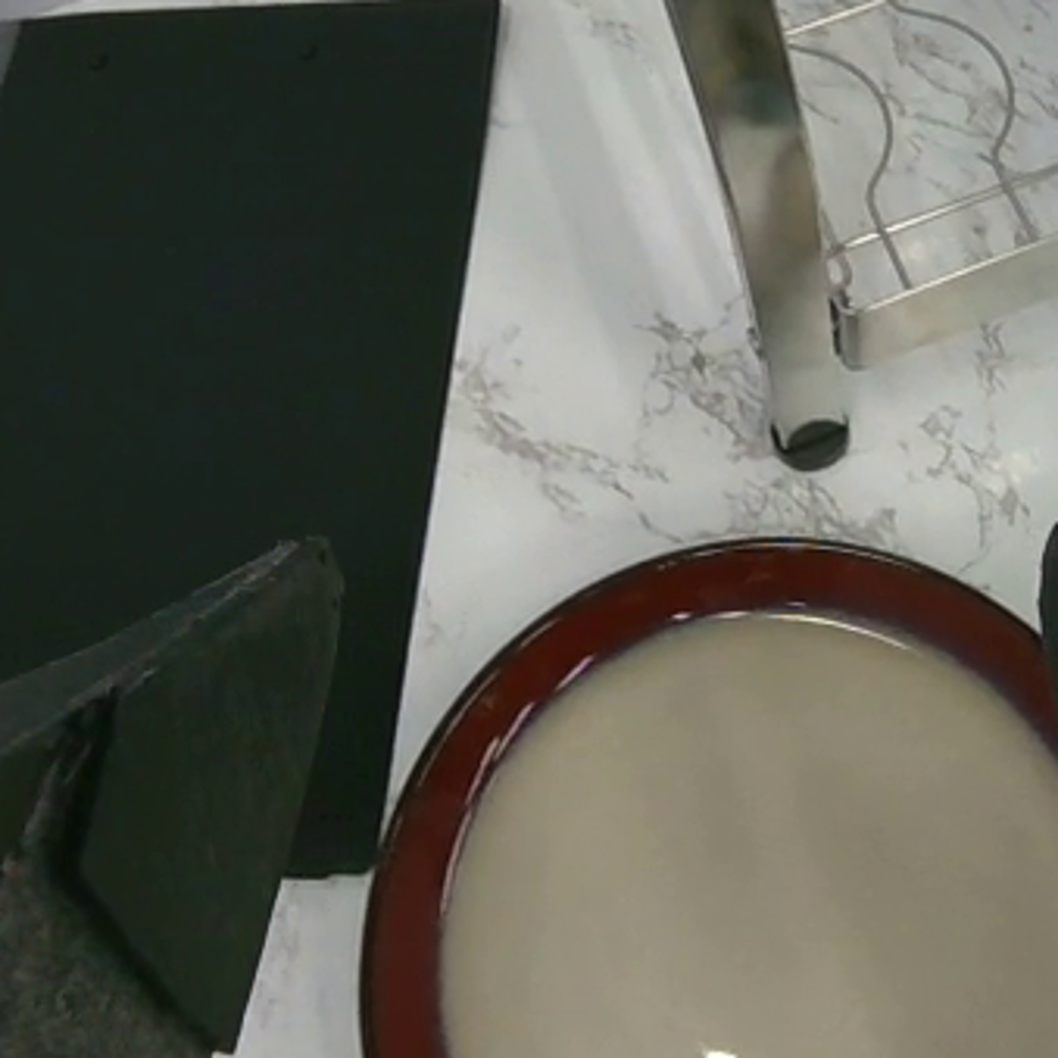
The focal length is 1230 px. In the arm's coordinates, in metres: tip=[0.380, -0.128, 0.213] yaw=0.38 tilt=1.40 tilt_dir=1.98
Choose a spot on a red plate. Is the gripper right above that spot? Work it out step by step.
Red plate: pixel (891, 607)
Going straight down, the gripper lands at: (819, 857)
Offset right in the picture ≈ 0.023 m
Offset up in the picture ≈ 0.061 m
Picture right, in the arm's axes = (cos(yaw), sin(yaw)) = (cos(0.38), sin(0.38)) = (0.929, 0.371)
Picture up, in the arm's axes = (-sin(yaw), cos(yaw)) = (-0.371, 0.929)
Move = offset right × picture right + offset up × picture up = 0.023 × (0.929, 0.371) + 0.061 × (-0.371, 0.929) = (-0.001, 0.065) m
Target = tip + move = (0.380, -0.128) + (-0.001, 0.065) = (0.379, -0.063) m
Length of the move = √((-0.001)² + 0.065²) = 0.065 m
Lined up (within 0.02 m)? 0.065 ≥ 0.02, so no
